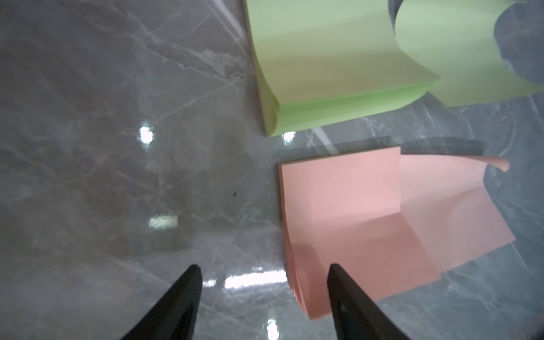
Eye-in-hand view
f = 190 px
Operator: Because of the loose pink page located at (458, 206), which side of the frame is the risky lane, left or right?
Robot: right
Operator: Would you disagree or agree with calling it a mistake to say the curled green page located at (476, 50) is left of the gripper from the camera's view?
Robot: agree
